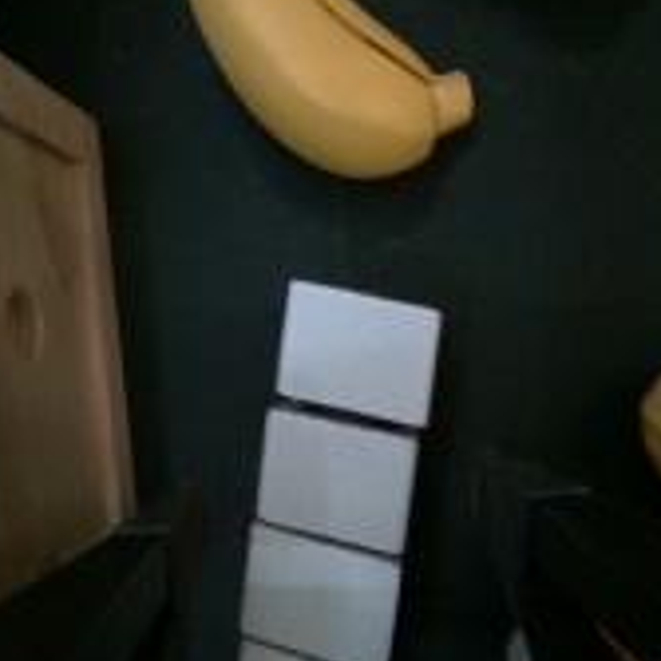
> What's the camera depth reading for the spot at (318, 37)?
15.9 cm
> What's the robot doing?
The gripper seems to be lining up with a row of white blocks, perhaps to pick up or place one.
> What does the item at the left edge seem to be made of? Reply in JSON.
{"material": "wood"}
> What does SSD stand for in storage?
Solid-state drive
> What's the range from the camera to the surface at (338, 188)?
18.6 cm
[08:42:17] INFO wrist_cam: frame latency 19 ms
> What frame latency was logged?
19 ms
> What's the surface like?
It's a dark, nearly black, flat surface.
